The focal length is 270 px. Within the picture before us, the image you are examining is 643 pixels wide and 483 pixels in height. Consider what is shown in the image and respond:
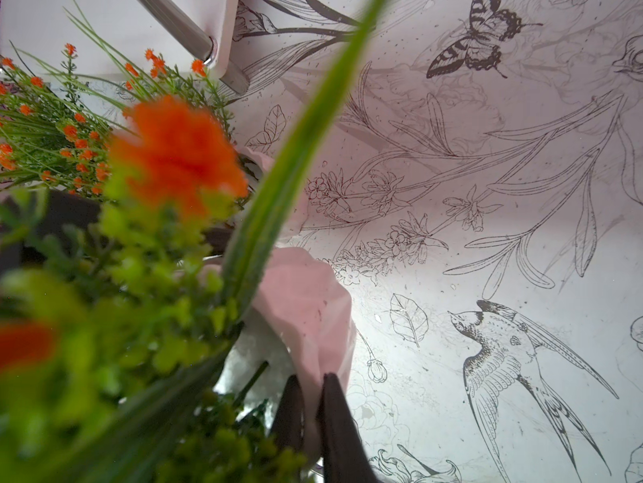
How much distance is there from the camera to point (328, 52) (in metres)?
0.302

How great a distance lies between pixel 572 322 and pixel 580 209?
85 millimetres

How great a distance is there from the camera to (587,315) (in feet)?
0.738

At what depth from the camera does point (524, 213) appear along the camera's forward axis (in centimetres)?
24.0

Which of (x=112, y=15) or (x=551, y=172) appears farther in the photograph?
(x=112, y=15)

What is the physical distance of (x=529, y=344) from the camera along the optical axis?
238mm

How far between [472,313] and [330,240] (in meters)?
0.149

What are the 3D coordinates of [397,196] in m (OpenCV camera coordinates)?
(0.075, -0.042, 0.275)

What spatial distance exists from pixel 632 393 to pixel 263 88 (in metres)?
0.432

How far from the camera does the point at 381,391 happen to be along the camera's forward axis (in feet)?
0.912

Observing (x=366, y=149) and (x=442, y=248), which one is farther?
(x=366, y=149)

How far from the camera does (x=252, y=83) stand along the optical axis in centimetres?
33.7

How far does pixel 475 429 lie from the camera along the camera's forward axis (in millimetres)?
250

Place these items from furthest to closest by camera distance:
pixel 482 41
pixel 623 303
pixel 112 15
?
pixel 112 15 > pixel 482 41 > pixel 623 303

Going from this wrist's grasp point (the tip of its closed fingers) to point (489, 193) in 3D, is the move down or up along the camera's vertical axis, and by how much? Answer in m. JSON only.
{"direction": "up", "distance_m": 0.089}

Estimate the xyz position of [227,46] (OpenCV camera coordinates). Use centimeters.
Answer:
(-10.1, -19.4, 28.3)

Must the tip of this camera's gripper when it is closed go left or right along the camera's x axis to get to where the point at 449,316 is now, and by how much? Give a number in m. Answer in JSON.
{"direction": "right", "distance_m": 0.121}

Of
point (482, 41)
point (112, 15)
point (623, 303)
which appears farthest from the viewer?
point (112, 15)

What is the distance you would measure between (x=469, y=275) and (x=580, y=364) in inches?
3.89

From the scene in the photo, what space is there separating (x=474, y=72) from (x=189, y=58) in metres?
0.290

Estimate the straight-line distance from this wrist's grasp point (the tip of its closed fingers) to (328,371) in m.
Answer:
0.009

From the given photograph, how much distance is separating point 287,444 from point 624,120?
31.6 cm

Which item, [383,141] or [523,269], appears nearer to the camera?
[523,269]

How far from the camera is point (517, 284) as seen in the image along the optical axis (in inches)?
9.48

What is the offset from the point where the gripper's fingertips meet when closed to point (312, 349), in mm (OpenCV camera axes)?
(0, -13, 2)

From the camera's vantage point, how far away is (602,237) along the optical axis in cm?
22.3

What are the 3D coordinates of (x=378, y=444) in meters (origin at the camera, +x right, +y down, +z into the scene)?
(0.056, 0.190, 0.279)
